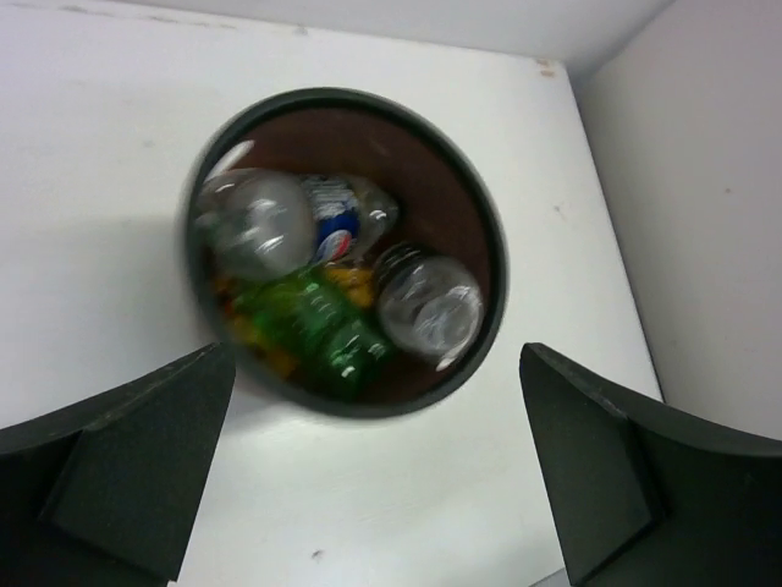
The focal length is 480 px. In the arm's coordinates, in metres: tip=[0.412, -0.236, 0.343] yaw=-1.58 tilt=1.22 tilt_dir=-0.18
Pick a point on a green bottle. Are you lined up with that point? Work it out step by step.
Green bottle: pixel (306, 314)
Going straight down, the gripper lands at: (296, 386)
Error right in the image: about 0.016 m
Error up in the image: about 0.050 m
Image right, in the arm's axes = (cos(yaw), sin(yaw)) = (cos(-1.58), sin(-1.58)) = (-0.009, -1.000)
Image up, in the arm's axes = (-sin(yaw), cos(yaw)) = (1.000, -0.009)
Move = error right * image right + error up * image up = 0.016 * (-0.009, -1.000) + 0.050 * (1.000, -0.009) = (0.050, -0.016) m
Goal = tip + move = (0.412, -0.236) + (0.050, -0.016) = (0.462, -0.252) m
Distance to move = sqrt(0.050^2 + (-0.016)^2) = 0.052 m
Lined up (within 0.02 m)? 0.052 >= 0.02, so no
